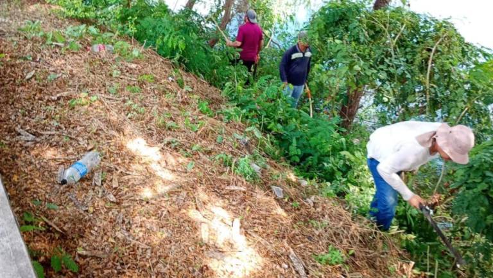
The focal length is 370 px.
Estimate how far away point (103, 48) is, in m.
5.363
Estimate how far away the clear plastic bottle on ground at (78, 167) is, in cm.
315.6
